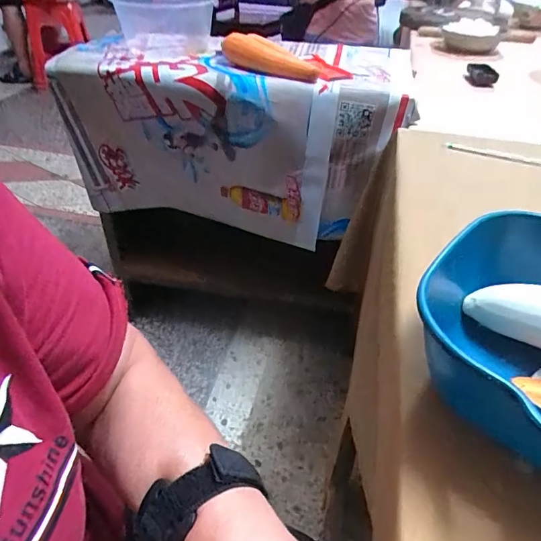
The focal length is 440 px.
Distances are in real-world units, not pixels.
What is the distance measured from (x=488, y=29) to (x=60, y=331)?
140.5 cm

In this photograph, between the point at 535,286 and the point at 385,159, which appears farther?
the point at 385,159

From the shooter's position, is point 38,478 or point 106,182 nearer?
point 38,478

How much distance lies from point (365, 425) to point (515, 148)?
1.817ft

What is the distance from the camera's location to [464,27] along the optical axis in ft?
3.899

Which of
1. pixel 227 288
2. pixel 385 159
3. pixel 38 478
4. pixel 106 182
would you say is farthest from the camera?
pixel 227 288

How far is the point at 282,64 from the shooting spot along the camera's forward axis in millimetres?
857

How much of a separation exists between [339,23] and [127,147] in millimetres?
1073

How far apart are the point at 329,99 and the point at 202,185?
359 mm

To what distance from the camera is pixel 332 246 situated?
1010 mm

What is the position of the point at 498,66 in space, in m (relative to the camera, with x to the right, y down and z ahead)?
(0.647, -0.580, 1.241)

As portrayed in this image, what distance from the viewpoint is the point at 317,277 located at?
3.466ft

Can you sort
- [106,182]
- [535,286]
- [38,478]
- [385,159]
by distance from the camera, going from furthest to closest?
[106,182]
[385,159]
[535,286]
[38,478]

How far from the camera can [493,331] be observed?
37.0 centimetres

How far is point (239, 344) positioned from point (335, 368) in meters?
0.297

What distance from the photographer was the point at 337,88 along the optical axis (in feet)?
2.757

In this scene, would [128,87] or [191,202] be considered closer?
[128,87]

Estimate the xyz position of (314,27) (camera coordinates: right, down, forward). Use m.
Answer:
(0.173, -0.957, 1.720)

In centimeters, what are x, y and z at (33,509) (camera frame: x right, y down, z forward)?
(-10.1, 10.2, 18.7)

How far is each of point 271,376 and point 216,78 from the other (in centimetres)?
80.3

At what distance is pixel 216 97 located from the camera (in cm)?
85.0

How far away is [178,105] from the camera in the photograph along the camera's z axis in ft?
2.876

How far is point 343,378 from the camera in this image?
4.007ft
